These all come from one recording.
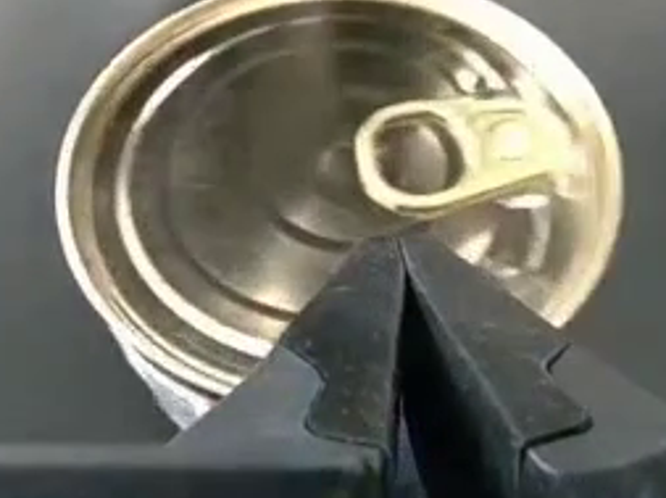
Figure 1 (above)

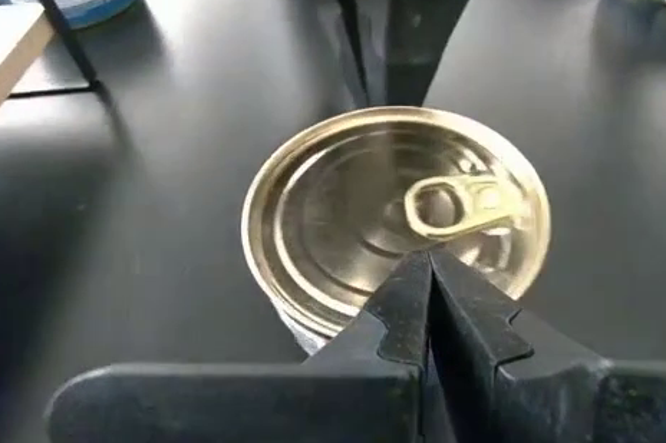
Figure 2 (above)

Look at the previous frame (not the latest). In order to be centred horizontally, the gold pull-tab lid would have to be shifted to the left.
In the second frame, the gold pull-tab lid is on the right.
